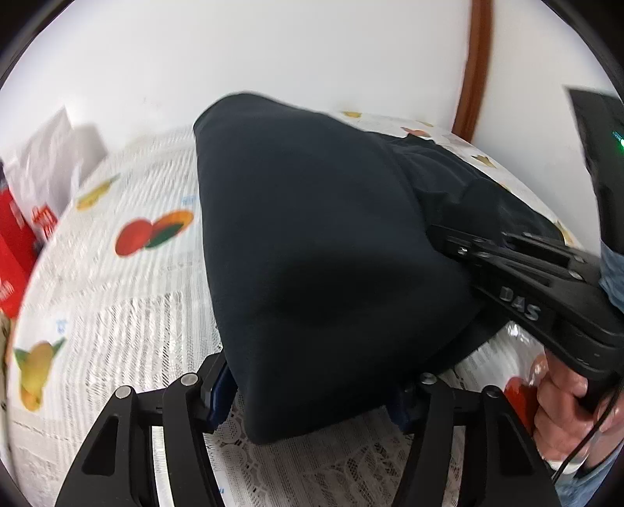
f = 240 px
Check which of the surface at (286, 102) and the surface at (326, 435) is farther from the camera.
the surface at (286, 102)
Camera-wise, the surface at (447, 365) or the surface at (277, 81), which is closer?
the surface at (447, 365)
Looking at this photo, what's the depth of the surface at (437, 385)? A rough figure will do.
70 millimetres
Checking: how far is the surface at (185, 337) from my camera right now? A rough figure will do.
122 millimetres
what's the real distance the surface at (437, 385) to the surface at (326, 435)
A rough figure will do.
58 millimetres
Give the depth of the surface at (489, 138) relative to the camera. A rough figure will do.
512 millimetres
